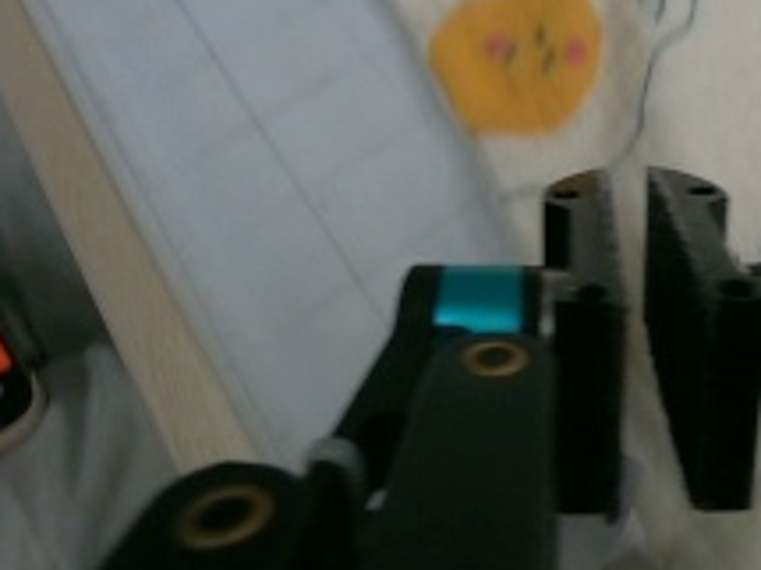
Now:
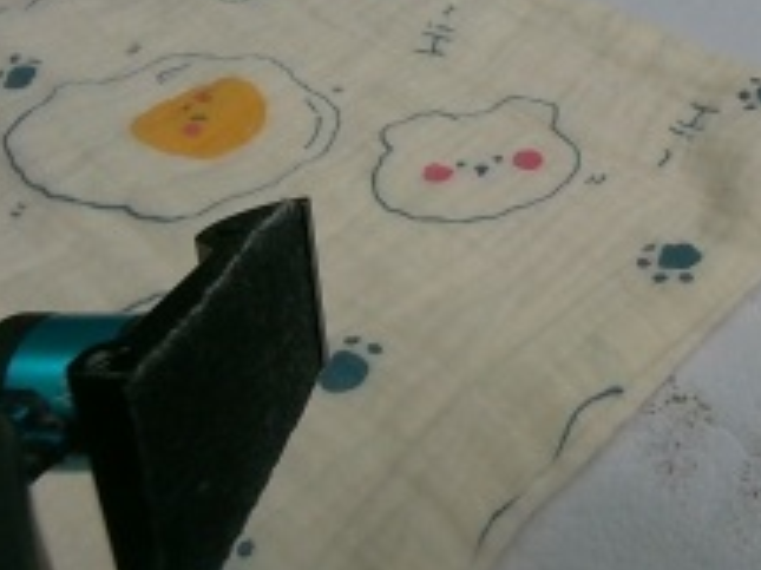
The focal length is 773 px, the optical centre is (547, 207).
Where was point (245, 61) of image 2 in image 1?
out of view
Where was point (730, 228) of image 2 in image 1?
out of view
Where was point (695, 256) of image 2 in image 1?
out of view
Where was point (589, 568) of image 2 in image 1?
out of view
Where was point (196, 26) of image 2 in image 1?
out of view
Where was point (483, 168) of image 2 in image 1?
out of view
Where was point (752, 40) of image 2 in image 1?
out of view
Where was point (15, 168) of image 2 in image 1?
out of view
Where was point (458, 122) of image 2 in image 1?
out of view
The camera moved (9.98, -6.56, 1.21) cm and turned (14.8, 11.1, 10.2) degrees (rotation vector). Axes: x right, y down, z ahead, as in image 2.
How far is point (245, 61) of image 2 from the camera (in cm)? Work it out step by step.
Match in image 1: out of view, so can't triangulate
Depth by eye ≈ 24.5 cm
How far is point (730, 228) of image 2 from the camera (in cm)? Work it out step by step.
Match in image 1: out of view, so can't triangulate
Depth by eye ≈ 19.7 cm
